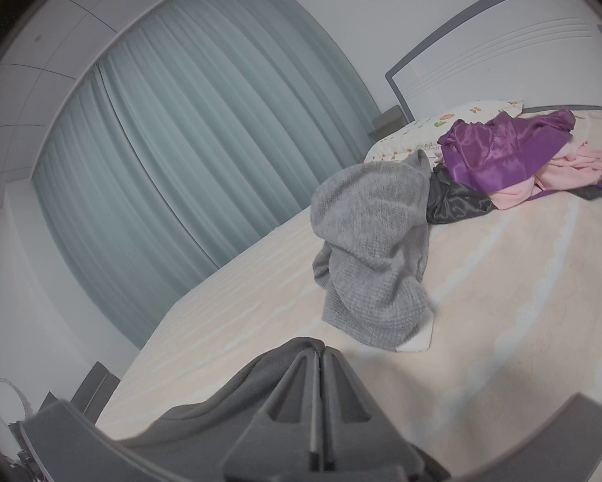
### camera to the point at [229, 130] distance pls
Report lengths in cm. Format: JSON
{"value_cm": 114.9}

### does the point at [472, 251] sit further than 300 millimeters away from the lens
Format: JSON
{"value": false}

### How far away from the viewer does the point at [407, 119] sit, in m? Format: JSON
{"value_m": 0.957}

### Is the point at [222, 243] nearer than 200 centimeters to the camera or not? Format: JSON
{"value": true}

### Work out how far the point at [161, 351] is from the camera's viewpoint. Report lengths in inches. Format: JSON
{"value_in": 18.5}

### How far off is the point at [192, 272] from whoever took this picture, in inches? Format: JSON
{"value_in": 55.1}

